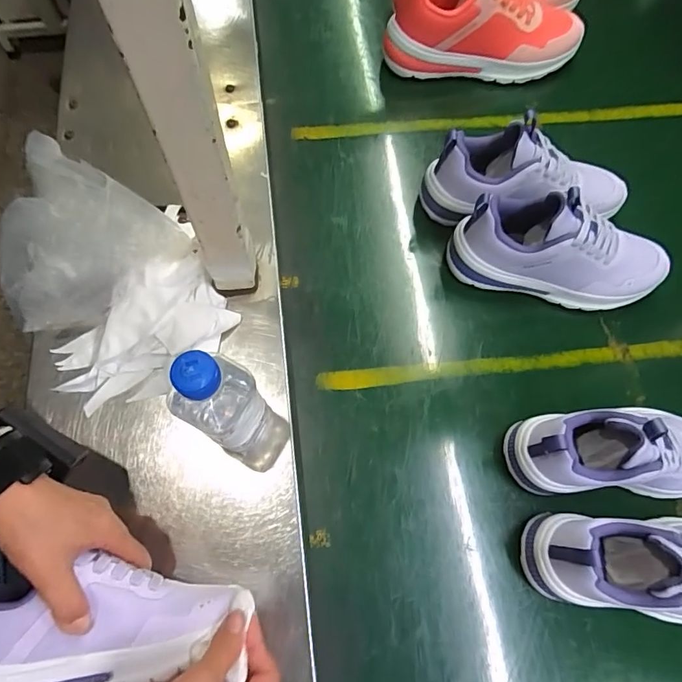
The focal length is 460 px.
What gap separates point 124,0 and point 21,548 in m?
0.319

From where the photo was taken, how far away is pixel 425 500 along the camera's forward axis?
18.15 inches

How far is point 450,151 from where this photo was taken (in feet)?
1.654

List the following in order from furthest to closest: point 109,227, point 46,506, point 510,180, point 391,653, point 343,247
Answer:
point 343,247
point 510,180
point 109,227
point 391,653
point 46,506

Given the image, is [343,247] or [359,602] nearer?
[359,602]

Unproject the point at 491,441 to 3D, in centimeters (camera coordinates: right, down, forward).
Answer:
(15.8, 10.6, 48.7)

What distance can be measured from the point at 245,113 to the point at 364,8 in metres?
0.293

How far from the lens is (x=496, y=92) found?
68.0cm

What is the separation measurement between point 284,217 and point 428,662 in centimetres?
48.7

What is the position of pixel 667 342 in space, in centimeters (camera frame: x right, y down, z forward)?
(36.8, 0.2, 53.2)

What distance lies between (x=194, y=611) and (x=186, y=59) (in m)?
0.361

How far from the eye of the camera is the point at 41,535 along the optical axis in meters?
0.285

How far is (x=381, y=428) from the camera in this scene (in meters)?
0.481

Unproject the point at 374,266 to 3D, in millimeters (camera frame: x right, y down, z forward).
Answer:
(40, -89, 552)

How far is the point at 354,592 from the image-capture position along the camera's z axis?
42.7 centimetres

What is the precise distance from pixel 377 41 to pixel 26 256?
0.578 m

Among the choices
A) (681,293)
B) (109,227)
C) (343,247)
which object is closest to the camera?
(109,227)

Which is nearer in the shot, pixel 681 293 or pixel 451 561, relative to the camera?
pixel 451 561

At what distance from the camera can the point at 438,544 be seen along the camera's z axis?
1.464 ft

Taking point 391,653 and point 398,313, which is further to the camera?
point 398,313

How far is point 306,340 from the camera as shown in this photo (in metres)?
0.518

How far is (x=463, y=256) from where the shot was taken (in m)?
0.530

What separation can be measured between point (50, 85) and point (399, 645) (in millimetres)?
1946
